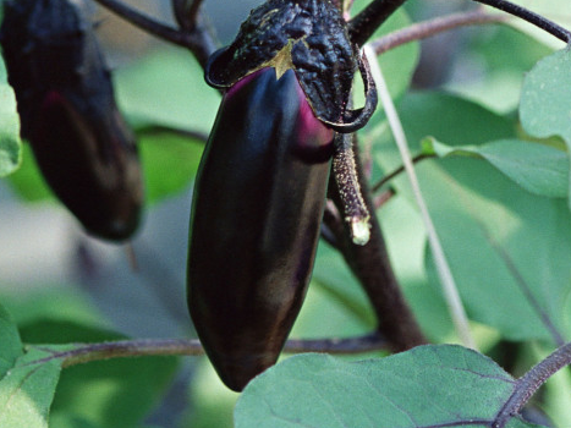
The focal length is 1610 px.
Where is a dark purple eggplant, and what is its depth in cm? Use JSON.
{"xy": [256, 221], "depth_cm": 34.3}
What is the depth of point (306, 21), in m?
0.35
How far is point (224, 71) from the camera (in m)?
0.35
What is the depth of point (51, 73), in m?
0.46
